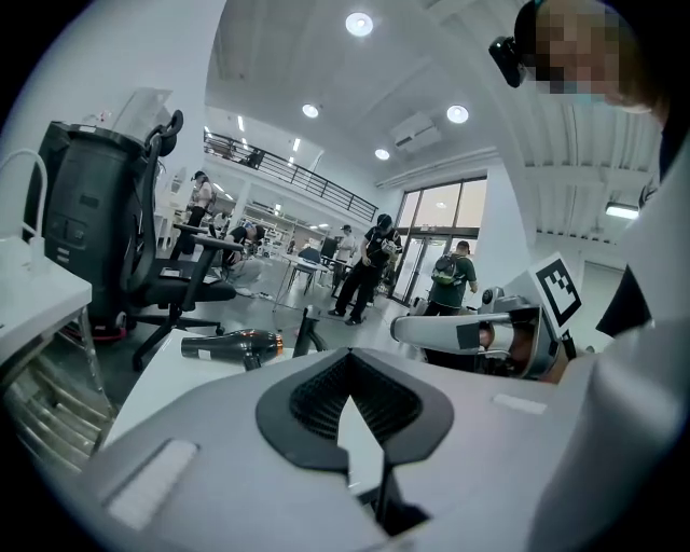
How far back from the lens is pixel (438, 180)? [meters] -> 4.452 m
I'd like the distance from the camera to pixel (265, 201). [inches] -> 192.8 in
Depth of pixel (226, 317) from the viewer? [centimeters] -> 122.0 cm
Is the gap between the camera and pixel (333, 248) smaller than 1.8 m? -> no
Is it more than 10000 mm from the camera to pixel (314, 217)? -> no
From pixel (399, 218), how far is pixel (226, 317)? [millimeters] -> 6134 mm
